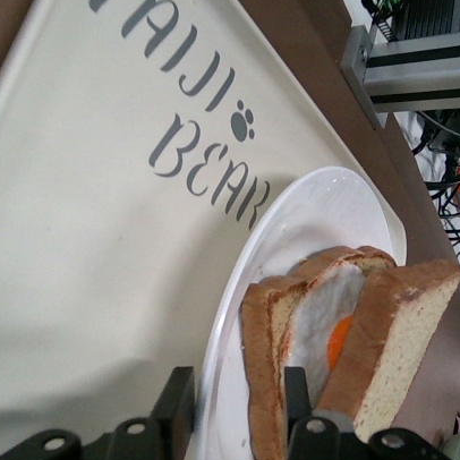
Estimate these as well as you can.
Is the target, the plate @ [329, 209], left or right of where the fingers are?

Right, as far as I can tell.

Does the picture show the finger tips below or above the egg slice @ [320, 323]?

In the picture, the finger tips are below the egg slice @ [320, 323].

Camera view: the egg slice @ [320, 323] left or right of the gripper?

From what I can see, right.

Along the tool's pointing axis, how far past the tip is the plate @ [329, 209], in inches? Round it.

Around 3 in to go.

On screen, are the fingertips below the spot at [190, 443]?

No.

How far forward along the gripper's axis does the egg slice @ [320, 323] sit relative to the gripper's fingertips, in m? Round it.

0.07 m along the approach axis.

